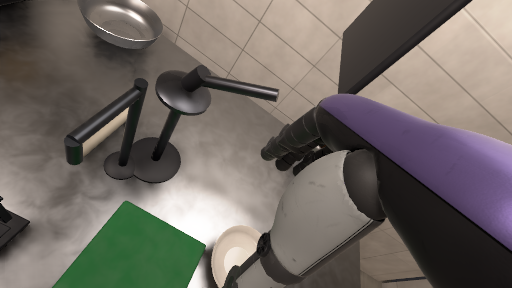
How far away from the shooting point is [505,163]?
0.075m

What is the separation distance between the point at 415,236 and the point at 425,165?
0.027 meters

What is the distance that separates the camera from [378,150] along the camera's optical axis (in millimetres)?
114

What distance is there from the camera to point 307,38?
0.946m

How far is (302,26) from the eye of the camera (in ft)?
3.023

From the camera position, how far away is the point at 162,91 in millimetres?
459

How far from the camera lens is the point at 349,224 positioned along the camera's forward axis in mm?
120

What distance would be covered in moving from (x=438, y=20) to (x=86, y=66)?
0.942 meters

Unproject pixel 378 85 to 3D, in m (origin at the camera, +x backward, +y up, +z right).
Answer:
(-0.987, 0.253, 0.530)

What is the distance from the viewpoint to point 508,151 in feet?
0.263

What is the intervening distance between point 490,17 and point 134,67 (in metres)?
1.238

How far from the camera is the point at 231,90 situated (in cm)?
44.6

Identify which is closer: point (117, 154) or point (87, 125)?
point (87, 125)

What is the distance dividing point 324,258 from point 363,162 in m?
0.063

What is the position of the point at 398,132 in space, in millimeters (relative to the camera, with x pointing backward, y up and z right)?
(-111, 6, 69)

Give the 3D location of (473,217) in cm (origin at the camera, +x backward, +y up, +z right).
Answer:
(-7.0, -2.3, 6.7)

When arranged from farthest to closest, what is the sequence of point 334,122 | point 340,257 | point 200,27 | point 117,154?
point 200,27 > point 340,257 > point 117,154 > point 334,122

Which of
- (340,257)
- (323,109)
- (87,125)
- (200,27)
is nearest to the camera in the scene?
(323,109)

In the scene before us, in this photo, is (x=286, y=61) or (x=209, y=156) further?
(x=286, y=61)

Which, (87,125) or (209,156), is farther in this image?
(209,156)

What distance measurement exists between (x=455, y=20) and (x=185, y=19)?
104.5 centimetres

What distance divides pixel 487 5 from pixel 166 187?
116.1 cm

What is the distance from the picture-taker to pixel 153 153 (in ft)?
2.238
